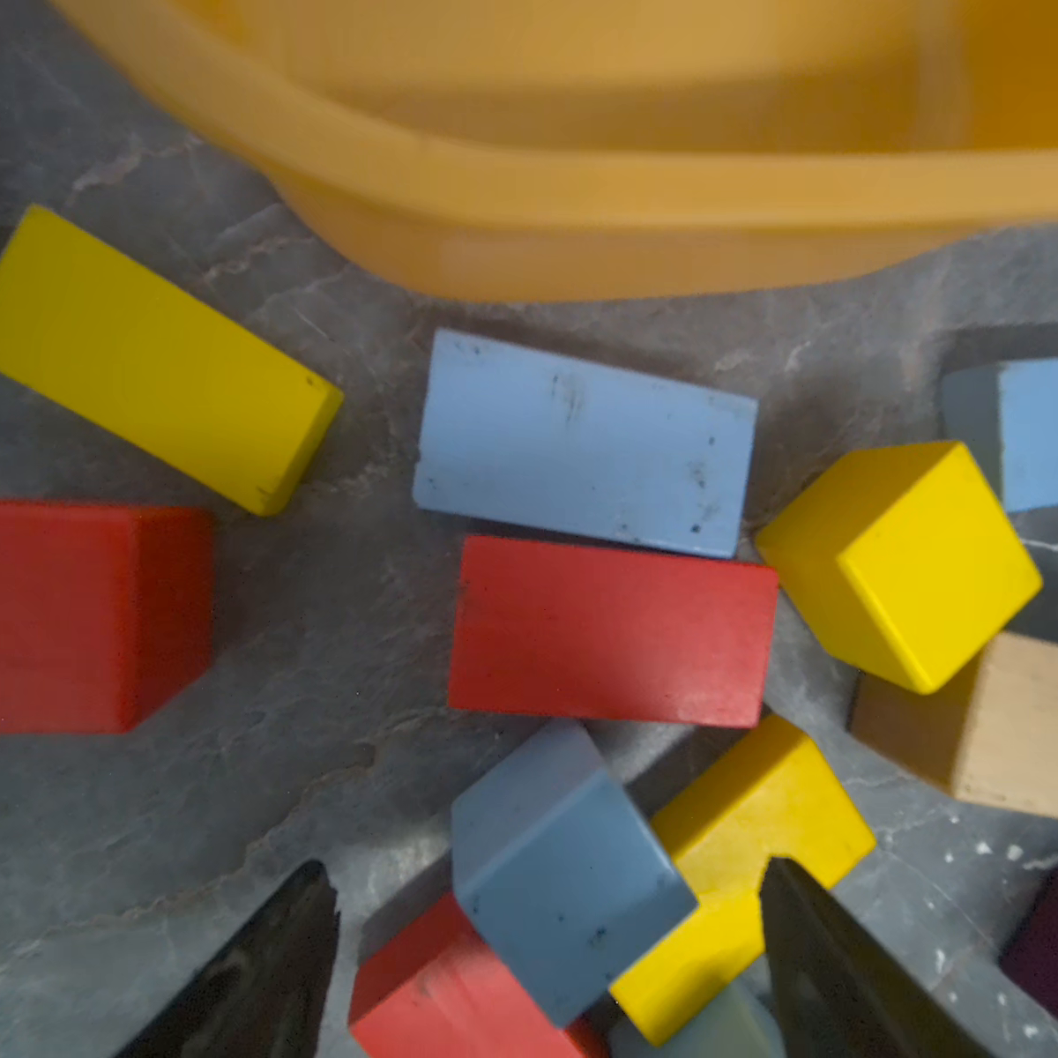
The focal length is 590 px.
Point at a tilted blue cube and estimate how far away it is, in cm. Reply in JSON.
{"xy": [556, 870], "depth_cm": 9.4}
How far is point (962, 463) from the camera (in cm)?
10.0
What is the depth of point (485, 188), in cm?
4.9
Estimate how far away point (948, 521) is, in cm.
10.1
